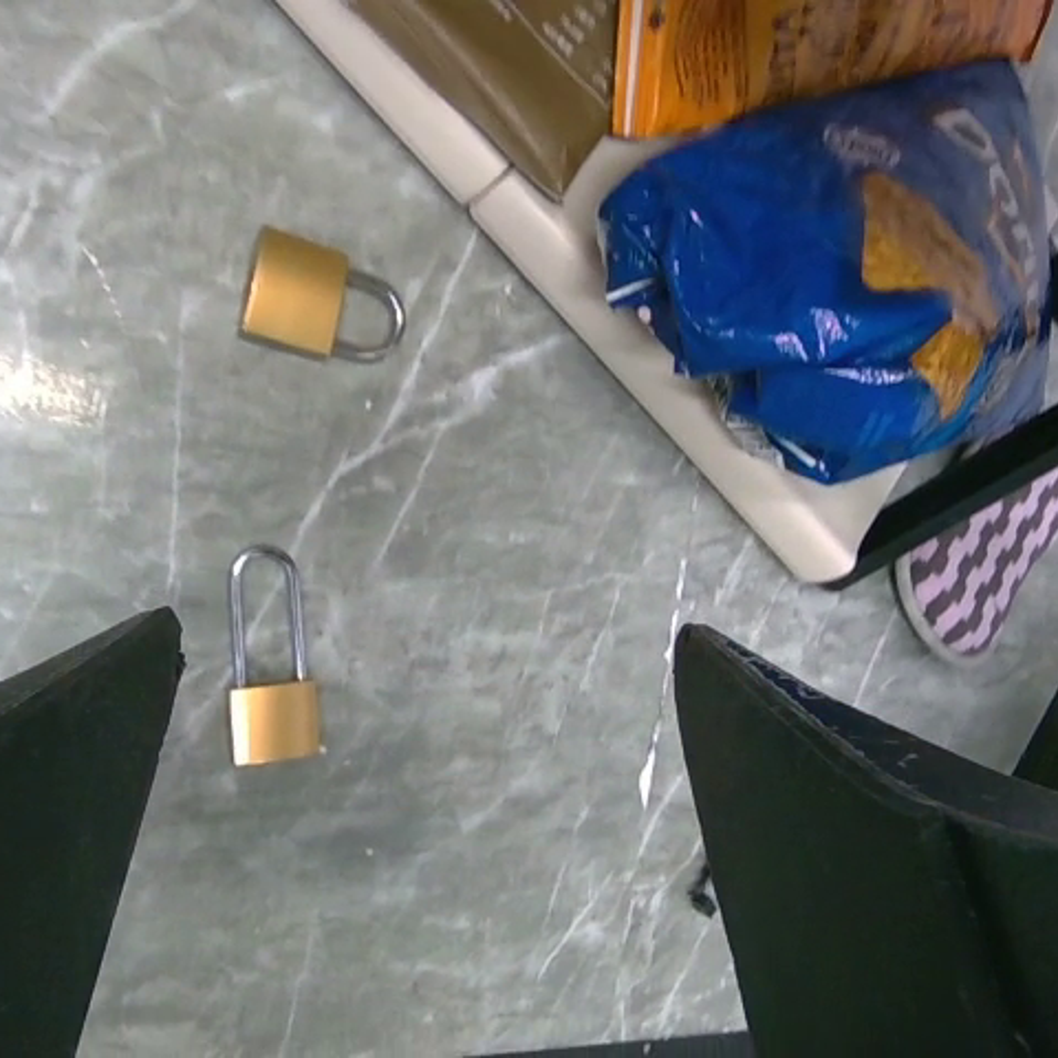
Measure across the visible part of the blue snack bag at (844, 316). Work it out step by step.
True size ≈ 14.2 cm
Edges: (794, 102), (880, 469)
Size in the image = √((880 − 794)² + (469 − 102)²) = 377 px
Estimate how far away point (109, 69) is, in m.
0.274
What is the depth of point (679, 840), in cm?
38.4
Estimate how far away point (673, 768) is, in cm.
38.1
